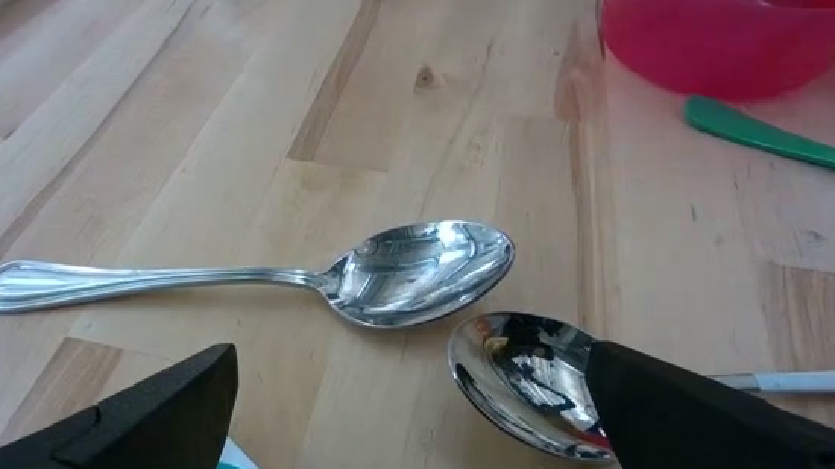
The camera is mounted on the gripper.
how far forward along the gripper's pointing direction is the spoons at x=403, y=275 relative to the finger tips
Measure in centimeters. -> 4.9cm forward.
